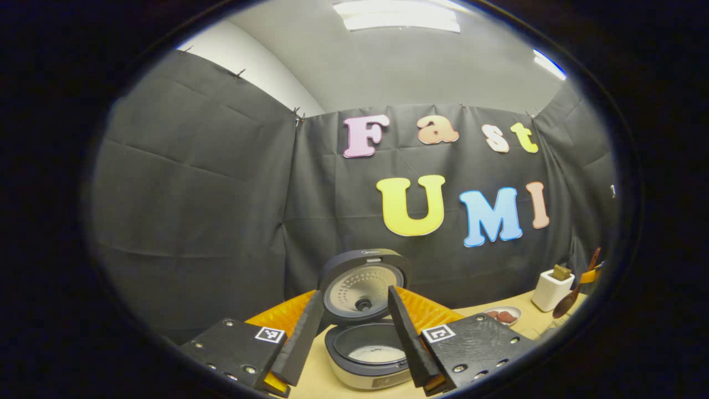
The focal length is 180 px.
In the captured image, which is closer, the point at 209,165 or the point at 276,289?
the point at 209,165

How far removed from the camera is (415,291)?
71.7 cm

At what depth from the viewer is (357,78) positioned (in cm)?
196.6

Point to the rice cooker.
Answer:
(365, 354)

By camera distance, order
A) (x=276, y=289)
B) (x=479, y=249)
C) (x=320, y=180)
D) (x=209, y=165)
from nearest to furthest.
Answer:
(x=209, y=165)
(x=479, y=249)
(x=276, y=289)
(x=320, y=180)

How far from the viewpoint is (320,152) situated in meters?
1.062

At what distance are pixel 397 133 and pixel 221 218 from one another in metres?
1.069

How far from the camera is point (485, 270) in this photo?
641 mm

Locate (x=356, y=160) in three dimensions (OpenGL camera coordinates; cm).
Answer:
(1.1, 25.8, -98.6)

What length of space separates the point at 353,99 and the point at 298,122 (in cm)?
178.4

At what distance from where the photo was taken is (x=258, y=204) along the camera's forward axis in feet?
2.690

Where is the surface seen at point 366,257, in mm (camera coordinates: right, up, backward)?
(24, -137, -354)

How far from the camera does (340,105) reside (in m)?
2.653

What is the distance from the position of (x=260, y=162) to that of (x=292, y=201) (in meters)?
0.326

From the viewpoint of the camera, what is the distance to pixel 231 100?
643mm

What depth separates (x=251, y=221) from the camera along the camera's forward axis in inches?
29.72

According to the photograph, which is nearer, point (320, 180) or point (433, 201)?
point (433, 201)

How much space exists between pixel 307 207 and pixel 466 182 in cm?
87.5
